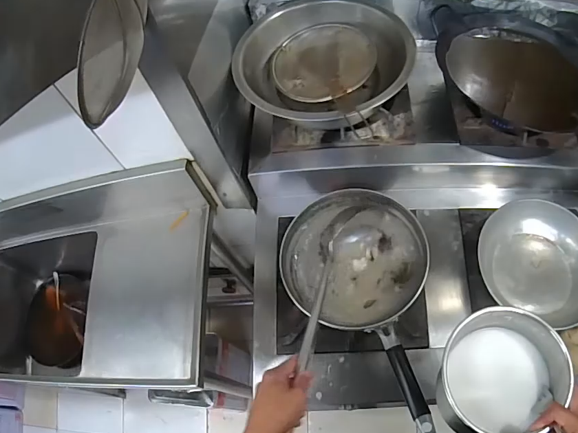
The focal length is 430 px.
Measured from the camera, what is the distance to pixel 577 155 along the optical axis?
929 millimetres

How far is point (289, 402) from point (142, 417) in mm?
1219

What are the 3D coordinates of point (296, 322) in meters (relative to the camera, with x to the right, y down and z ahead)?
(0.014, 0.200, 0.788)

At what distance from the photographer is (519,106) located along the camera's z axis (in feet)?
4.022

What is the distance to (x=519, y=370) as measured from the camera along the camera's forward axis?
48.3cm

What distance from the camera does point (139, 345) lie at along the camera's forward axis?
2.601 ft

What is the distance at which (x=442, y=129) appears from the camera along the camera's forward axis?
0.864 metres

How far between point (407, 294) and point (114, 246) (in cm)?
64.7

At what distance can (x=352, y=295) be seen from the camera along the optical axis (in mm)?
799

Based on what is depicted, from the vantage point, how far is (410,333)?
754mm

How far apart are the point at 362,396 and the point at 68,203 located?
780mm

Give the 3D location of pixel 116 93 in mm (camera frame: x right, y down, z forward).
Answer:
(-197, -147, 446)

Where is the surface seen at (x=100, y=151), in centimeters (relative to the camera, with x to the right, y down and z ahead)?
(-38.5, -14.6, 80.5)

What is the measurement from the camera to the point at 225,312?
1559mm

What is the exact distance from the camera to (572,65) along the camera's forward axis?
32.83 inches
